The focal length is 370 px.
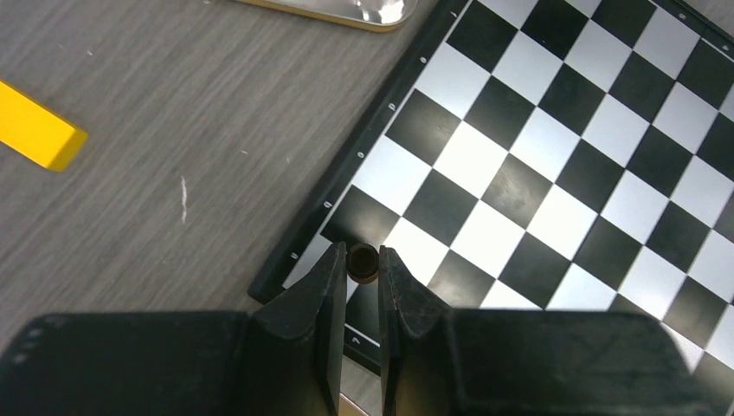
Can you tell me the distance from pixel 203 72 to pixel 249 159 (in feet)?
0.18

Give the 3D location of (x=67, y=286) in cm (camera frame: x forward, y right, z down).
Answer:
(19.9, -16.1, 4.1)

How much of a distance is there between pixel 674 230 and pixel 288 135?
23.1 cm

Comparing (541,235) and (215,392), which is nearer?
(215,392)

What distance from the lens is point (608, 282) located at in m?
0.21

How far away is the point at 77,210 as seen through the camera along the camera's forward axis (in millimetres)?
201

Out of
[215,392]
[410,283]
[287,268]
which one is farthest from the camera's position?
[287,268]

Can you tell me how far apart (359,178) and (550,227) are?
111mm

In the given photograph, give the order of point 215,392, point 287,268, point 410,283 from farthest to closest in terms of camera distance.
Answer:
point 287,268 > point 410,283 > point 215,392

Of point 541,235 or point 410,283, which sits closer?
point 410,283

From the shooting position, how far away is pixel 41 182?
20.0 cm

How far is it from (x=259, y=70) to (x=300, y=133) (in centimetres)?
4.3

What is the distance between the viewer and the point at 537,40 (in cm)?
21.3

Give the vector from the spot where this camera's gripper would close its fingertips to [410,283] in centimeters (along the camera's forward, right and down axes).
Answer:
(-4.6, 1.5, 0.2)

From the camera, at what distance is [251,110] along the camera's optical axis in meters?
0.21

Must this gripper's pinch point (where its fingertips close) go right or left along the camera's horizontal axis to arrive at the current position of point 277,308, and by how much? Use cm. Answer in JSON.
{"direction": "left", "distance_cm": 1.7}

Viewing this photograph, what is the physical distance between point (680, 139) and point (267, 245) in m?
0.25

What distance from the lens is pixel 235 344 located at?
3.5cm

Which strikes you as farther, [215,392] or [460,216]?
[460,216]

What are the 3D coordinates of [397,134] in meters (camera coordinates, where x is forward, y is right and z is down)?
(0.203, 0.017, -0.040)

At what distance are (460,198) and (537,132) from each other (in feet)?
0.20

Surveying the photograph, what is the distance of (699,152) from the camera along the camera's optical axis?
22.0 cm

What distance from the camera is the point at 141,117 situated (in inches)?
8.11

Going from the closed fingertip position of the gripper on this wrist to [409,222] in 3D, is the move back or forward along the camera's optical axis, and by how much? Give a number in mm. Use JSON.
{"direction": "forward", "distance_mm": 53}

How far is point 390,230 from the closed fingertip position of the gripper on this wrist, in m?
0.06

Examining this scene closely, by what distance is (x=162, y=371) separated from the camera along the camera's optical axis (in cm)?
3.1

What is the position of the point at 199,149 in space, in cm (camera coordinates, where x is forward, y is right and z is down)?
(20.9, -9.4, -3.3)
